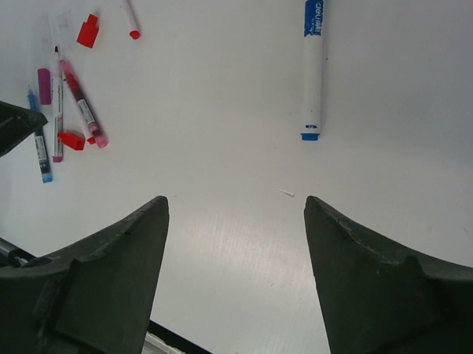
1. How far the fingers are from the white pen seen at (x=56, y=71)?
12.8 in.
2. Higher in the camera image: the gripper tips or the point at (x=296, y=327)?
The gripper tips.
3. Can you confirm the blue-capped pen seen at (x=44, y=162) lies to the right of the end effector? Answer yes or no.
No.
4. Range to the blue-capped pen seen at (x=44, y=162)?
14.6 in.
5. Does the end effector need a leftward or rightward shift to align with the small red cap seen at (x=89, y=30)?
Left.
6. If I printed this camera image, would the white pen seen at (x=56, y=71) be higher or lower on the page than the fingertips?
Higher.
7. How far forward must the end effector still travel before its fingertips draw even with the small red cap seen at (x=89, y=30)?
9.4 in.
